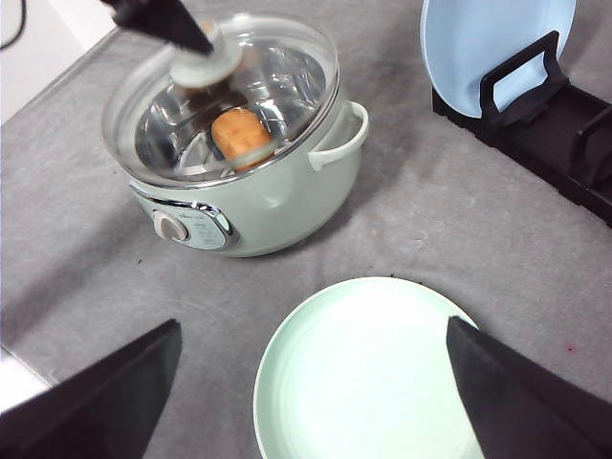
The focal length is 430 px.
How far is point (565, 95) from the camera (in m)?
0.491
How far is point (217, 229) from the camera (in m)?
0.401
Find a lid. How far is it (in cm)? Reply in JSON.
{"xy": [277, 77], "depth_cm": 51.2}
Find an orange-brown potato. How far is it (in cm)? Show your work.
Pixel: (242, 136)
Endpoints: (220, 152), (262, 124)
Size in the image = √((262 - 220)² + (152 - 124)²) = 50 px
Actual size ≈ 5.7 cm
Distance = focal length × actual size / size in the image = 430 × 5.7 / 50 = 49.0 cm
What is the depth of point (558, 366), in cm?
34.9
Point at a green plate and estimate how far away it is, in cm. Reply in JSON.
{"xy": [373, 383], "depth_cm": 36.7}
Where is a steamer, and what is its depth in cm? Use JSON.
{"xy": [277, 207], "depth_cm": 40.0}
